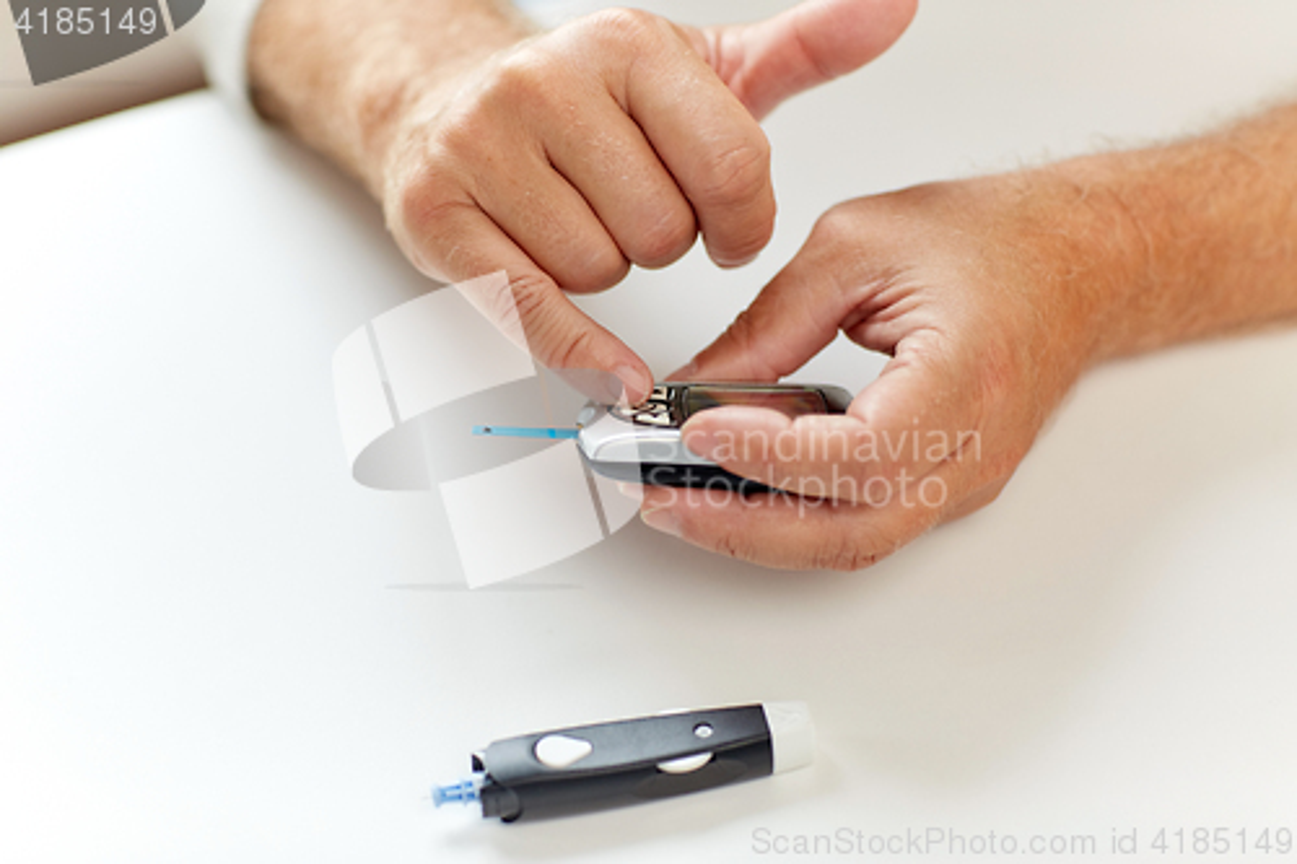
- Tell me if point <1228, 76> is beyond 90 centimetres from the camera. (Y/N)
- N
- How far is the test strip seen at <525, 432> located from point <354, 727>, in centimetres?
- 10.8 centimetres
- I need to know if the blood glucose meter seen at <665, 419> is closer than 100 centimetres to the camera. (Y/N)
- Y
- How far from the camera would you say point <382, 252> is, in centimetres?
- 56.4 centimetres
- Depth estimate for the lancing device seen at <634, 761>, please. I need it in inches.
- 15.7 inches
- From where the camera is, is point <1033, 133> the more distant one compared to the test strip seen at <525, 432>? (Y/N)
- Y
